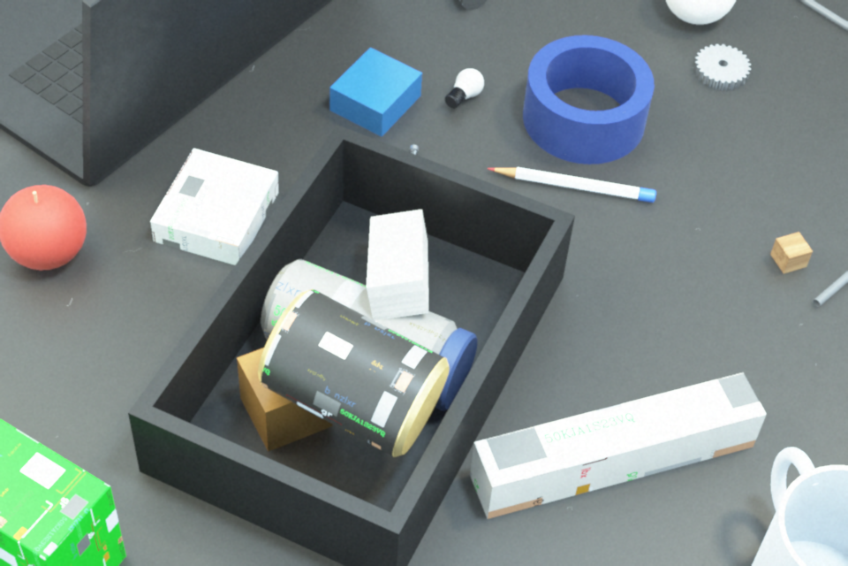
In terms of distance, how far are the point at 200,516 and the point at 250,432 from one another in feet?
0.242

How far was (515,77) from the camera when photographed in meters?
1.322

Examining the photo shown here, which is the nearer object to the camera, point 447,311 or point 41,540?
point 41,540

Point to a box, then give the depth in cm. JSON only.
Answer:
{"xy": [615, 445], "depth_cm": 103.8}

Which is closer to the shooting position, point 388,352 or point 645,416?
point 388,352

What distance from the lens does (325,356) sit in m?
0.979

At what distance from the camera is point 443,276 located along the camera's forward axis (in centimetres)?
117.7

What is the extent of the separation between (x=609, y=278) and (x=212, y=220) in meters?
0.313

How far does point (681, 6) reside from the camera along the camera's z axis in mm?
1342

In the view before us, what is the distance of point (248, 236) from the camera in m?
1.178

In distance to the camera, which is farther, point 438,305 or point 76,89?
point 76,89

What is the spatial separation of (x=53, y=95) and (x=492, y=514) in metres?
0.527

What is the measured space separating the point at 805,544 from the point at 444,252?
0.353 m

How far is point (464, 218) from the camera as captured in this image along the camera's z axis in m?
1.168

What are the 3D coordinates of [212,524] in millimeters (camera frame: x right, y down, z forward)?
(-145, 166, 1036)

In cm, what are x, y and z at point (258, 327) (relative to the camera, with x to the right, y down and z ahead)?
(-12.5, 3.4, 113.8)

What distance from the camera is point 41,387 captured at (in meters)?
1.099

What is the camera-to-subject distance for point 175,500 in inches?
41.19
